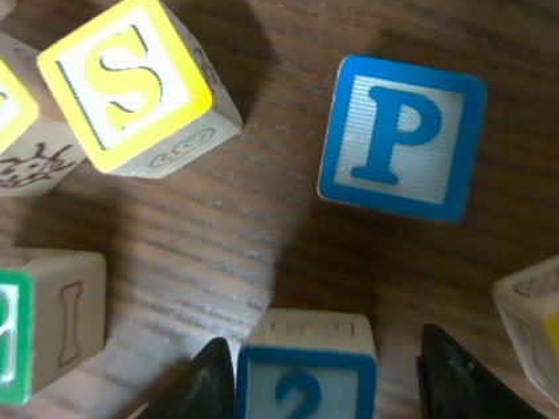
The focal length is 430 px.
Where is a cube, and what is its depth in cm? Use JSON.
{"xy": [307, 357], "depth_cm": 8.9}
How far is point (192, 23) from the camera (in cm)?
12.0
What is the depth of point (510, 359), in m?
0.117
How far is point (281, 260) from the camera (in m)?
0.120
